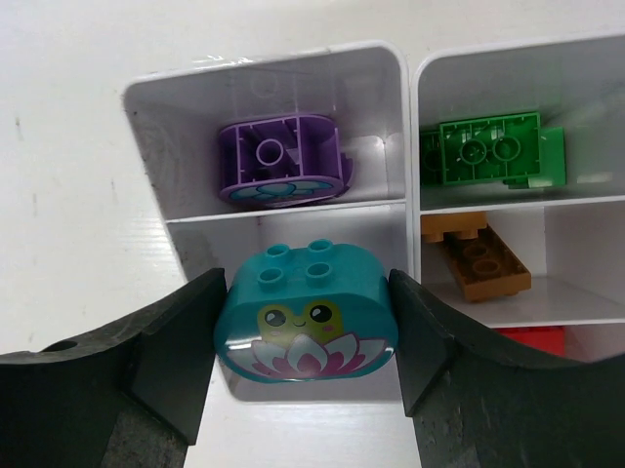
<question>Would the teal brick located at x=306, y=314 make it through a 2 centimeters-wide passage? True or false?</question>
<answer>false</answer>
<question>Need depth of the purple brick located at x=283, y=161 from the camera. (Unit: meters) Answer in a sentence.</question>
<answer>The purple brick located at x=283, y=161 has a depth from the camera of 0.179 meters.</answer>
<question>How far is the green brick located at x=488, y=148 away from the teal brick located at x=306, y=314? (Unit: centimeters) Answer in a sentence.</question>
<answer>In the real scene, the green brick located at x=488, y=148 and the teal brick located at x=306, y=314 are separated by 14.1 centimeters, point to point.</answer>
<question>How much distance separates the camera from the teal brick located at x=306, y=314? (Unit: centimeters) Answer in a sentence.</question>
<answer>In camera coordinates, the teal brick located at x=306, y=314 has a depth of 12.1 centimeters.</answer>
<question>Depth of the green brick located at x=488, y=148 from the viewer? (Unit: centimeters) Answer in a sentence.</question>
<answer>The green brick located at x=488, y=148 lies at roughly 20.0 centimeters from the camera.</answer>
